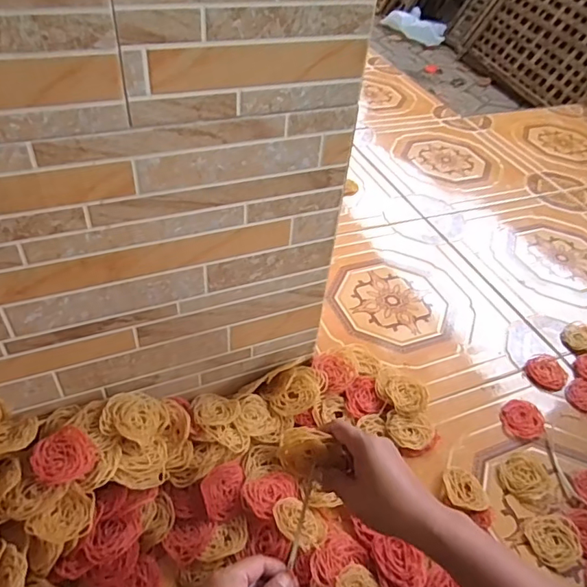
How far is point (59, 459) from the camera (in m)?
0.519
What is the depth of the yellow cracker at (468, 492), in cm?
63.0
